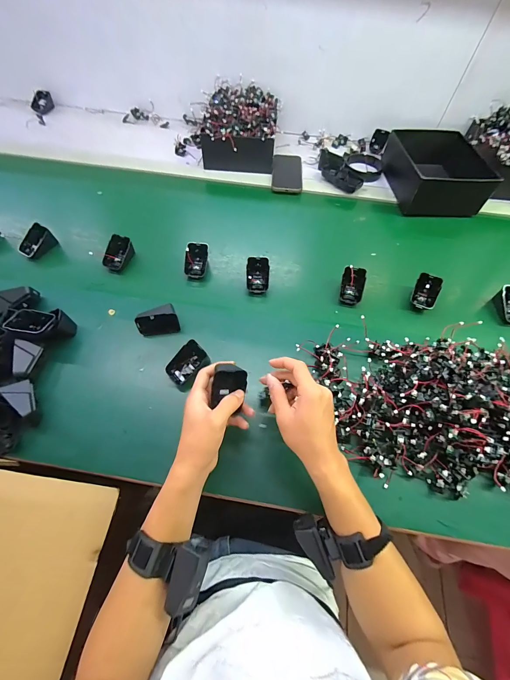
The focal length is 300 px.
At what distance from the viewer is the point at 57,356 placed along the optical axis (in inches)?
19.30

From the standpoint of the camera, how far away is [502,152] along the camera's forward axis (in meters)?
0.70

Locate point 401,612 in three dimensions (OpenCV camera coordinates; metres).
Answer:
(0.152, 0.283, 0.306)

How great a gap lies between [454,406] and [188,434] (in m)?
0.34

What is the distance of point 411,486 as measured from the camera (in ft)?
1.36

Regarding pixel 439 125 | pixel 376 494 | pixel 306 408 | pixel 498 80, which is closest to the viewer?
pixel 306 408

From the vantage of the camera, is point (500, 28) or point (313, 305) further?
point (500, 28)

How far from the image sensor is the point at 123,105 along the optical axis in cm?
88.0

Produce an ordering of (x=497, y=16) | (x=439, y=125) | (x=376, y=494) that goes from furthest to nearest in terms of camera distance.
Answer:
(x=439, y=125)
(x=497, y=16)
(x=376, y=494)

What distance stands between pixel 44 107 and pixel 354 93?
0.88 m

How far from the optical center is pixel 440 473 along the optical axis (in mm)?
401

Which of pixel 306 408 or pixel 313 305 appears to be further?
pixel 313 305

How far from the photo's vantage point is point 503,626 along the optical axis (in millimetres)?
769

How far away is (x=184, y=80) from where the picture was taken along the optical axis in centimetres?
81.5

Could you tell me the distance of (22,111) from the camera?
975 millimetres

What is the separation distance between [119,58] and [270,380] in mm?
1021

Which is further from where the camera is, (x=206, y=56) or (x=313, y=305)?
(x=206, y=56)

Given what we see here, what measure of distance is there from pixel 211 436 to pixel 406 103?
3.227 feet

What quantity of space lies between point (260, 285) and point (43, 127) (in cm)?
84.6

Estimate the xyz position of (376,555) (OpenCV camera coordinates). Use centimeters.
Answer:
(13.3, 23.6, 32.3)

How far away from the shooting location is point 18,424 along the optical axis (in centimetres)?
43.7

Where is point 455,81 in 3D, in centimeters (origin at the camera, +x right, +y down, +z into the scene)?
(50.8, -65.5, 74.8)

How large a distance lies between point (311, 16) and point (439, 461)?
0.99 meters
